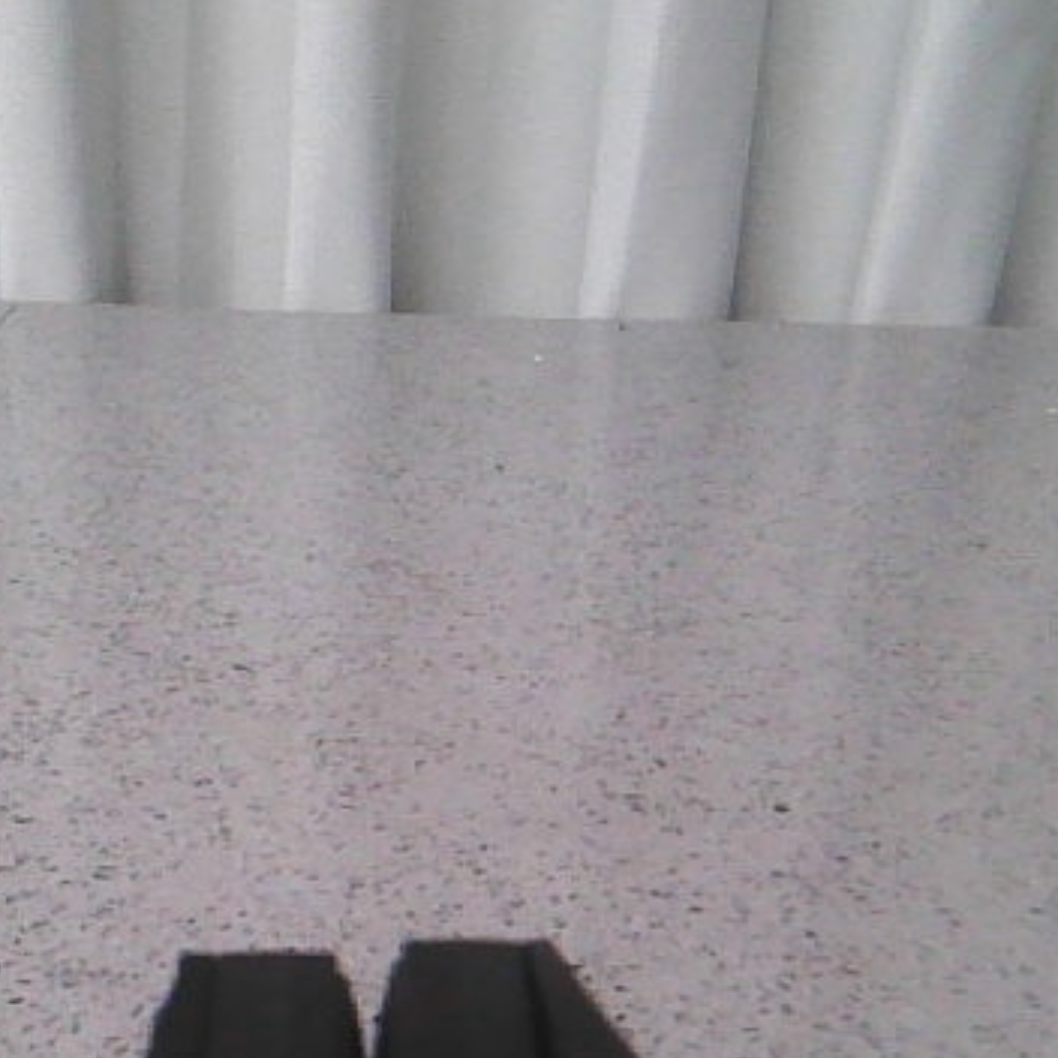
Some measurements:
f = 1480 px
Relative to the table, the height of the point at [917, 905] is 0 millimeters.
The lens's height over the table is 163 millimeters.
